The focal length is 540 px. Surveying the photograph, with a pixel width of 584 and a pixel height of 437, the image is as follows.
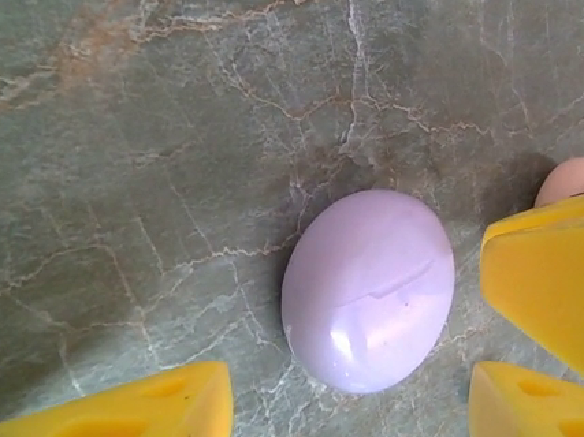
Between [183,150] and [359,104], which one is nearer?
[183,150]

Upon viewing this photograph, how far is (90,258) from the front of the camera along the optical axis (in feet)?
0.335

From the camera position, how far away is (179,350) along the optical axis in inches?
4.59

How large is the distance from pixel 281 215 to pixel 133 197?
0.114 ft

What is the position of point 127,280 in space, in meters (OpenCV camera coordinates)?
(-0.031, 0.012, 0.107)

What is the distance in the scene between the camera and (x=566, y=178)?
18.2 centimetres

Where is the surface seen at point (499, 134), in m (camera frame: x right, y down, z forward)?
(0.070, -0.028, 0.173)

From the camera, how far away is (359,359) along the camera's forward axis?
12.0 cm

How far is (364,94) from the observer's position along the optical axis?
0.440ft

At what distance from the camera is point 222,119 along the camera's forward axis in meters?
0.112

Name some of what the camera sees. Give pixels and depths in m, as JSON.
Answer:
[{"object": "peach case", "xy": [577, 180], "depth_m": 0.180}, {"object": "round charging case", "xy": [365, 290], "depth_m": 0.118}]

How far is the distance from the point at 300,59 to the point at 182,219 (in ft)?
0.146

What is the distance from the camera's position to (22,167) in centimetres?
9.2

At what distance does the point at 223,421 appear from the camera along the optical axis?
9.4cm

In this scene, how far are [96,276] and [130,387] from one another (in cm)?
2.8

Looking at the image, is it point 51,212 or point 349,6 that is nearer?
point 51,212

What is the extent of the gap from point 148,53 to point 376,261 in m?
0.064
